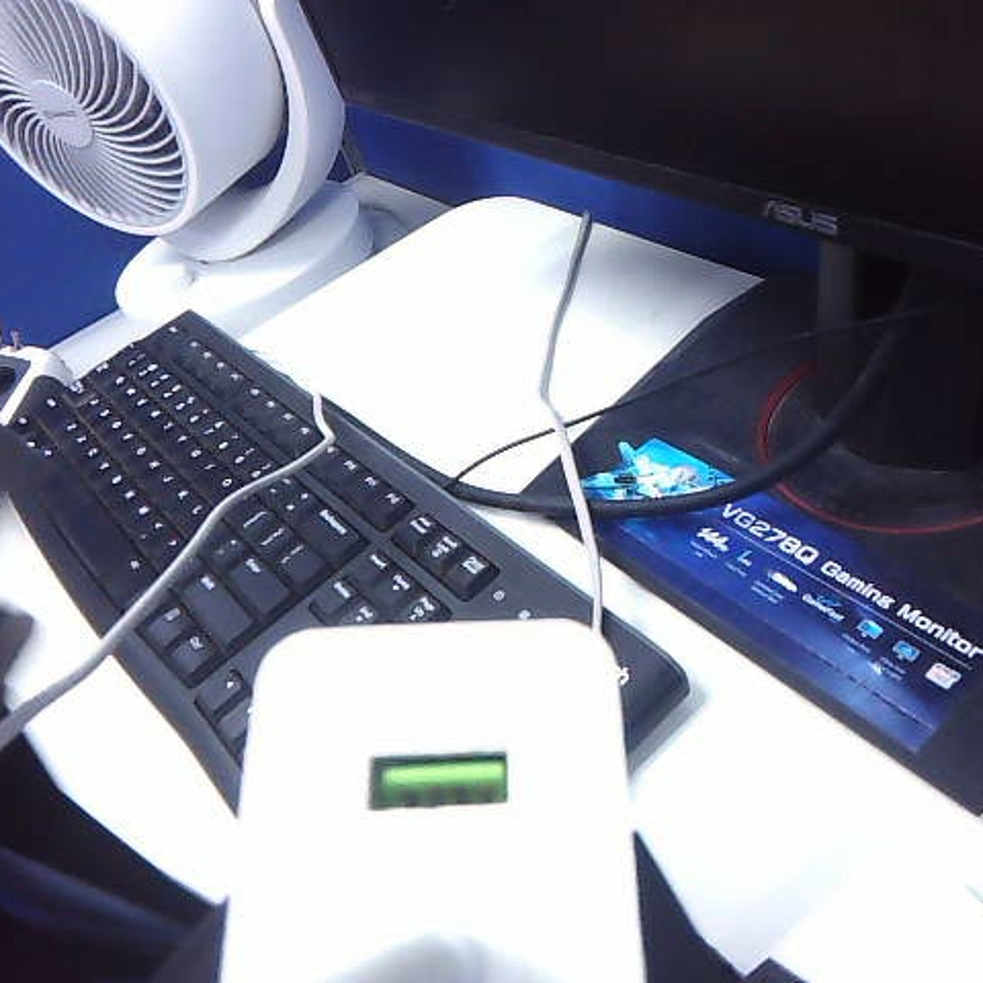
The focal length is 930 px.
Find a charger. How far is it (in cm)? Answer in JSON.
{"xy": [433, 809], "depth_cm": 8.5}
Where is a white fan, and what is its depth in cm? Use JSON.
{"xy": [111, 113], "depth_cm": 60.9}
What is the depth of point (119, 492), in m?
0.50
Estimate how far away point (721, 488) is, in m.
0.37
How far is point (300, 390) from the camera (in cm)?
52.9
